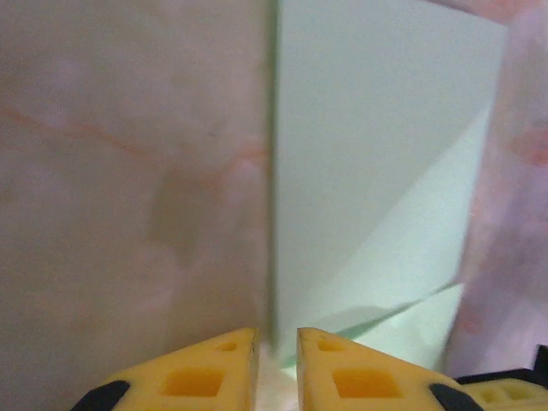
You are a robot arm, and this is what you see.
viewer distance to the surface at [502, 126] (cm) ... 17
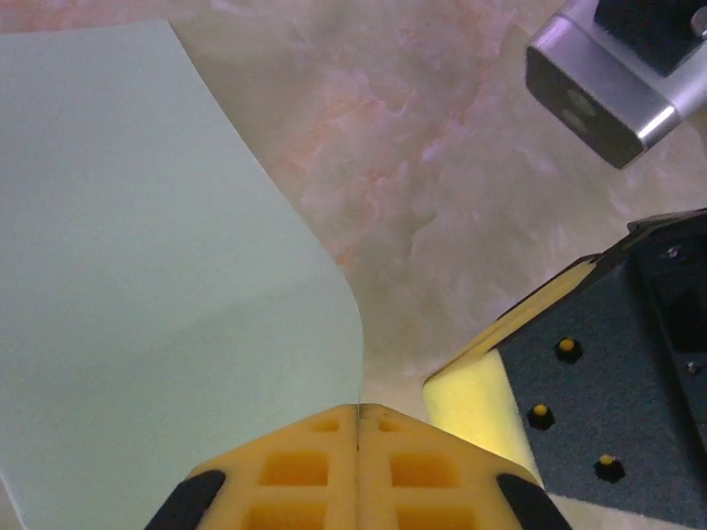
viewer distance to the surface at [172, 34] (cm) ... 17
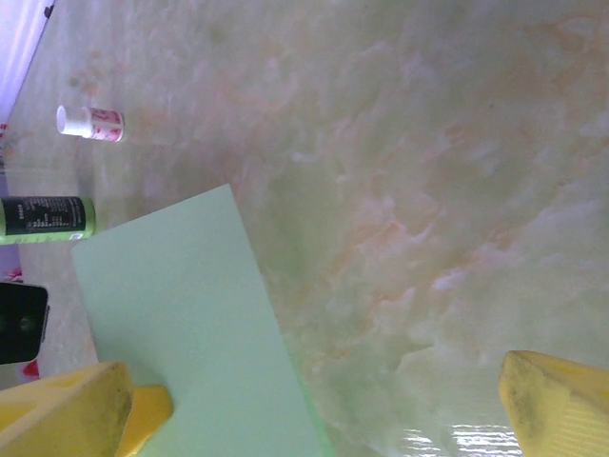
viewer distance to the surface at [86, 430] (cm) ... 8
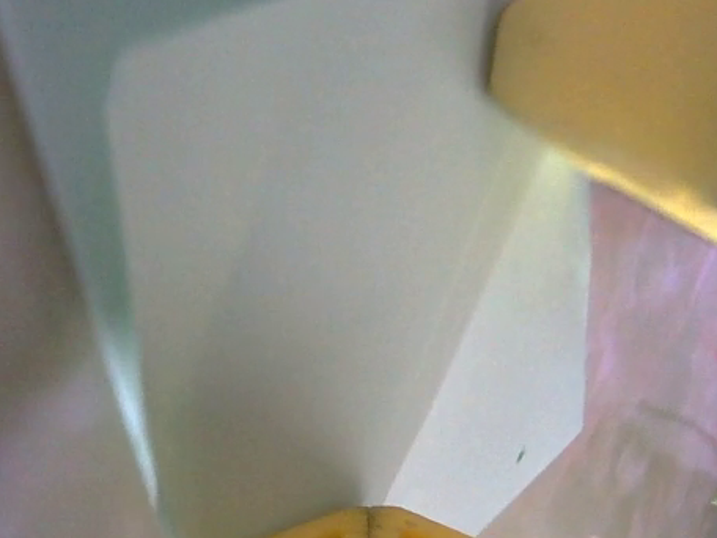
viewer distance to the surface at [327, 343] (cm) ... 8
